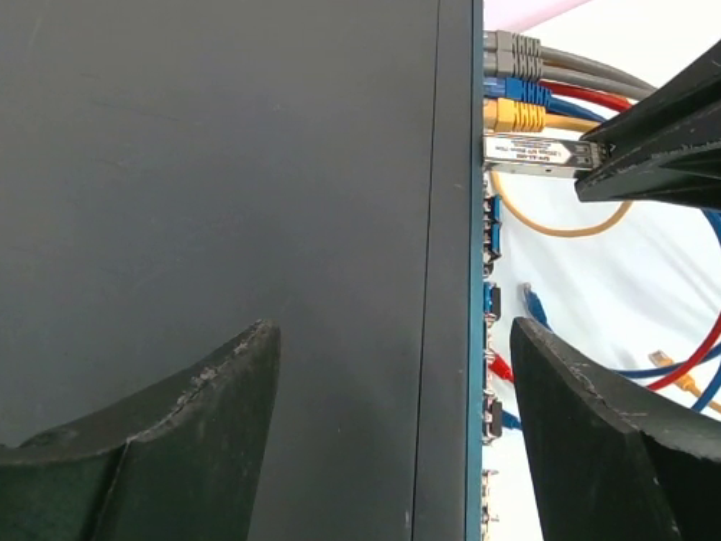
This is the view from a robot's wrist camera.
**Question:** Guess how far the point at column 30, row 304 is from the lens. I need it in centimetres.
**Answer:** about 19.5 cm

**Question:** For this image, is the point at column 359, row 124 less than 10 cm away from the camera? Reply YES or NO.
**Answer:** NO

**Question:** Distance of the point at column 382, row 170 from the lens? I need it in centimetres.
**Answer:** about 21.5 cm

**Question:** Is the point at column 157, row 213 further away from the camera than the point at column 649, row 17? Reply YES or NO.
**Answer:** NO

